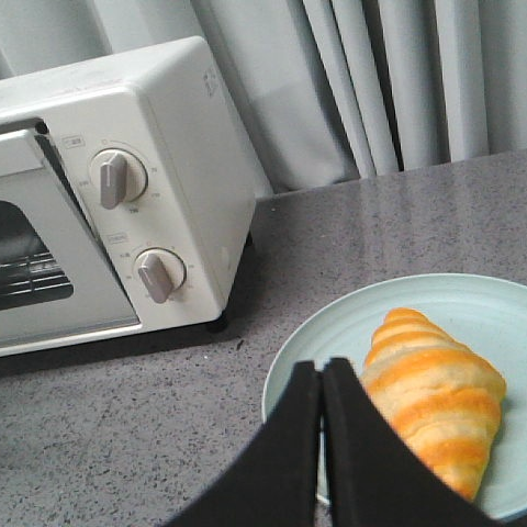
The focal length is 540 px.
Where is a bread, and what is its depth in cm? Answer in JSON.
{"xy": [437, 392], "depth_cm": 27.5}
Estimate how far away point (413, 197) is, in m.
0.583
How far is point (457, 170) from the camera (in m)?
0.617
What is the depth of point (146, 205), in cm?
36.3
